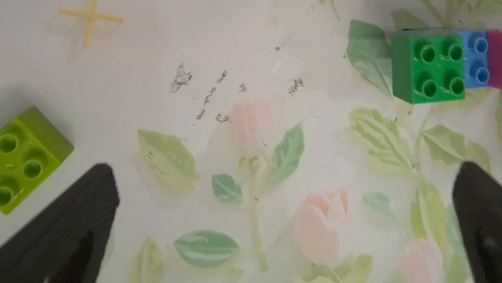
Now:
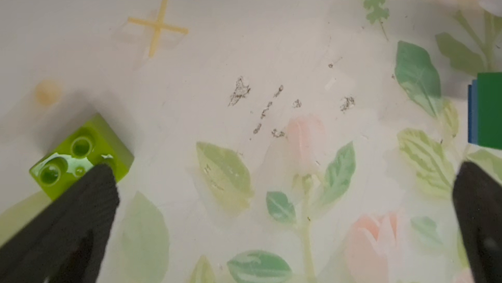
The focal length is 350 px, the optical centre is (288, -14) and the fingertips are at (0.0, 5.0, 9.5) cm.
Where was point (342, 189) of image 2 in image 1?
[291, 169]
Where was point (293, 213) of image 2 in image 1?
[240, 193]
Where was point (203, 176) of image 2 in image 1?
[146, 162]
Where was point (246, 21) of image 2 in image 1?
[185, 7]
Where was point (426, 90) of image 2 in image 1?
[381, 69]
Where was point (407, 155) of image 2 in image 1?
[359, 134]
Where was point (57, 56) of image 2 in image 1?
out of view
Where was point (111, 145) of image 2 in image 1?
[42, 139]
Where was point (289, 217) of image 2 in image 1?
[236, 198]
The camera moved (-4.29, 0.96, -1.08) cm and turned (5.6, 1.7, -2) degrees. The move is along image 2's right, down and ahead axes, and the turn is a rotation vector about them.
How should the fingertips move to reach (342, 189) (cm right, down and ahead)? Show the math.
Same point in image 1: (291, 169)
Lens distortion: small
Without the rotation = (291, 169) rotated by (-5.6, -1.7, 2) degrees = (273, 215)
Parallax in x = 273 - 342 = -69 px
Pixels from centre = 273 - 288 = -15 px
Depth = (focal length × move right - pixels from centre × move ahead) / parallax = (350 × (-4.29) - (-15) × (-1.08)) / (-69) = (-1501.5 - 16.2) / (-69) = -1517.7 / (-69) = 22.0 cm
Right of the camera ≈ 3.4 cm
Down from the camera ≈ 12.0 cm
Offset = (right, down, depth) - fingertips = (3.4, 12.0, 22.0) - (0.0, 5.0, 9.5) = (3.4, 7.0, 12.5) cm
Between the fingers? no
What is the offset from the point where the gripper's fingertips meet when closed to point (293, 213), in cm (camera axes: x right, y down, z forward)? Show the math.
Same point in image 1: (240, 193)
Lens distortion: small
Without the rotation = (240, 193) rotated by (-5.6, -1.7, 2) degrees = (217, 241)
Parallax in x = 217 - 293 = -76 px
Pixels from centre = 217 - 288 = -71 px
Depth = (focal length × move right - pixels from centre × move ahead) / parallax = (350 × (-4.29) - (-71) × (-1.08)) / (-76) = (-1501.5 - 76.68) / (-76) = -1578.18 / (-76) = 20.8 cm
Right of the camera ≈ 0.3 cm
Down from the camera ≈ 12.6 cm
Offset = (right, down, depth) - fingertips = (0.3, 12.6, 20.8) - (0.0, 5.0, 9.5) = (0.3, 7.6, 11.3) cm
Between the fingers? no
